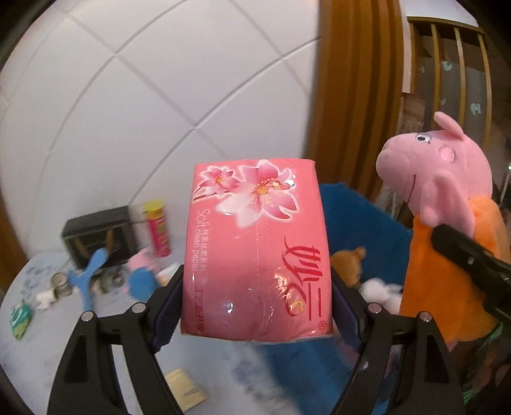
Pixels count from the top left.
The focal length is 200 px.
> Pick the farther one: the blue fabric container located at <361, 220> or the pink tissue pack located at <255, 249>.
The blue fabric container.
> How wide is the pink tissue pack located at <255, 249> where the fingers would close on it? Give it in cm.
7.6 cm.
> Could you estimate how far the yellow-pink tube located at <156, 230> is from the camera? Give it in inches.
23.8 in.
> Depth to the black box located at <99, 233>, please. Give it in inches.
19.6 in.
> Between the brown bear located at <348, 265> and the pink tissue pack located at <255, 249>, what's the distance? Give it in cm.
51.4 cm.
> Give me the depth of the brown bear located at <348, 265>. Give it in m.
0.513 m.
